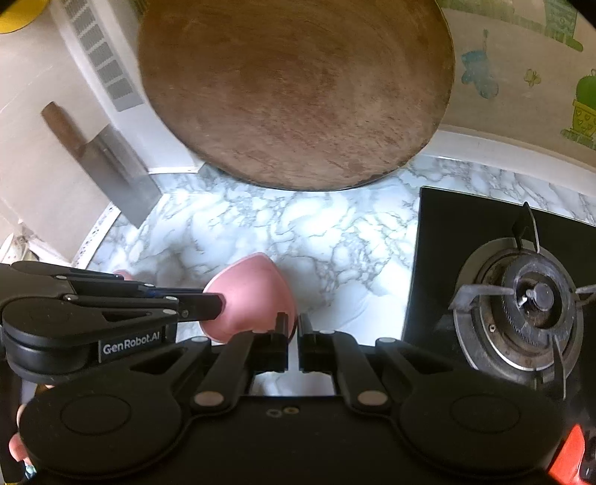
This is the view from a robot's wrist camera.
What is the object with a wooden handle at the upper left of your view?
A cleaver
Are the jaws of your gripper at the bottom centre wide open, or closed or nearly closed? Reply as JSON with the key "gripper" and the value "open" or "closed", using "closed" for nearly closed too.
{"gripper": "closed"}
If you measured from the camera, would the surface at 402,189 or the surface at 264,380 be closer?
the surface at 264,380
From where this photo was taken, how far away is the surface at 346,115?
roughly 29.0 centimetres
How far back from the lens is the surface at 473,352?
roughly 23.2 centimetres
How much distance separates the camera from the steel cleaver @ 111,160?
roughly 39.9 centimetres
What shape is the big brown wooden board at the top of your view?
The wooden board is round.
